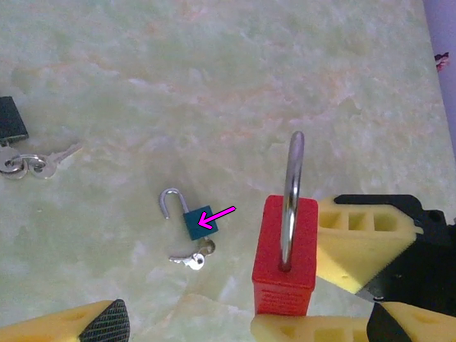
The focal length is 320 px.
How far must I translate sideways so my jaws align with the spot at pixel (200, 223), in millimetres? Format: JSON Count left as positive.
{"left_mm": 43}
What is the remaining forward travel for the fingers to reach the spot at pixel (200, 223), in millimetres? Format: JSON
{"value_mm": 161}
